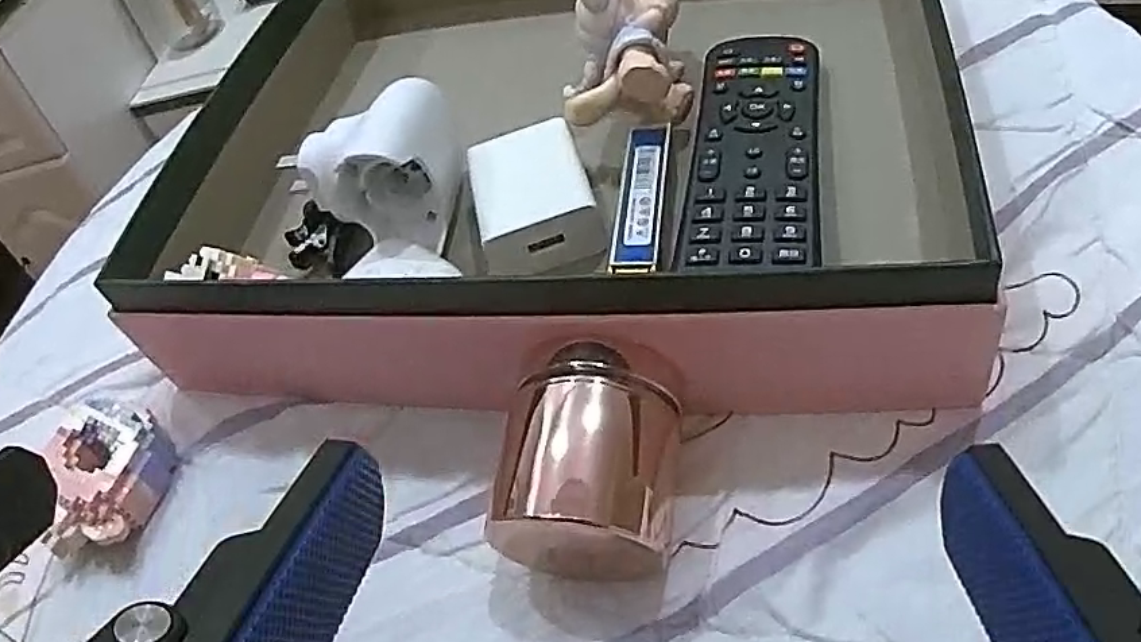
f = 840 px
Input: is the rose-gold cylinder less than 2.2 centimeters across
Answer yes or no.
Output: no
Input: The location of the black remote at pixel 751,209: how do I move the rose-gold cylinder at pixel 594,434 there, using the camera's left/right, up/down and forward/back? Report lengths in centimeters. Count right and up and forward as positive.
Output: [+4.5, +5.6, +5.9]
